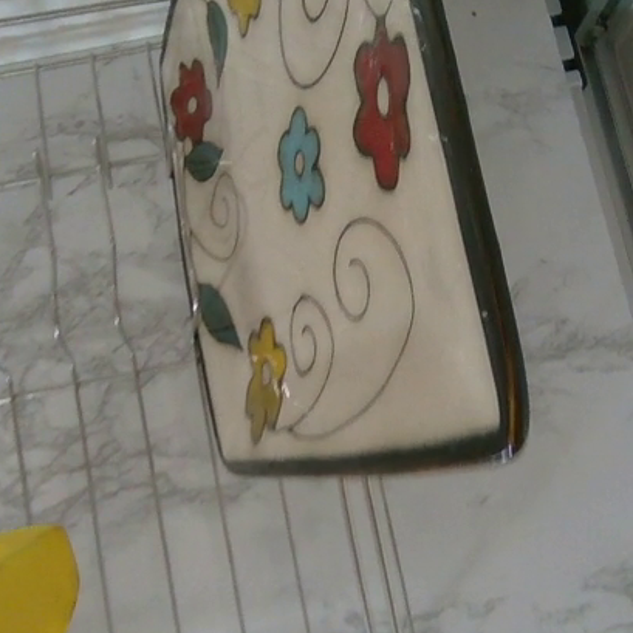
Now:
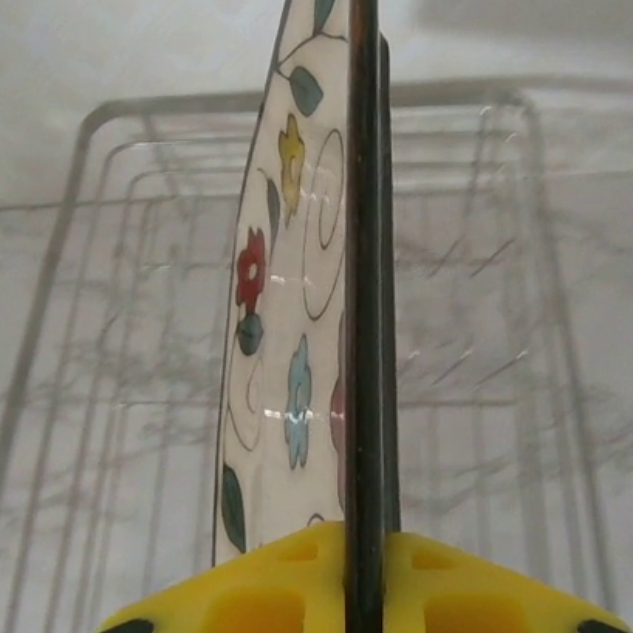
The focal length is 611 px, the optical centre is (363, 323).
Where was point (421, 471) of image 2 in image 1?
[199, 450]
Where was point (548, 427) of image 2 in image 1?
hidden
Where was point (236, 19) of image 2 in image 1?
out of view
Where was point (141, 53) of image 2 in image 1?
out of view
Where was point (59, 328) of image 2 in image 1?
out of view
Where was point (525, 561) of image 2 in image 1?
[341, 542]
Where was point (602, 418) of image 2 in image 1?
hidden
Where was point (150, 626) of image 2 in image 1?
on the gripper
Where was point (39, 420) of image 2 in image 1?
out of view
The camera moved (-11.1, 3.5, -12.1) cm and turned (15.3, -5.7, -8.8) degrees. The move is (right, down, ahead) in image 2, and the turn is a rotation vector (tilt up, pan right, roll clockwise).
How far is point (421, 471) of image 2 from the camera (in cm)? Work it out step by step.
In image 1: (199, 450)
Lens distortion: small
With the camera's turn undone = (199, 450) rotated by (-15.3, 5.7, 8.8) degrees = (219, 604)
Disparity in x = 219 - 421 = -202 px
Pixels from centre = 219 - 363 = -144 px
Depth = (focal length * move right - pixels from centre * move ahead) / disparity = (611 * (-11.1) - (-144) * (-12.1)) / (-202) = (-6782.1 - 1742.4) / (-202) = -8524.5 / (-202) = 42.2 cm
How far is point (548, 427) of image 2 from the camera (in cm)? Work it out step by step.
In image 1: hidden, so can't triangulate
Estimated depth: about 42.7 cm
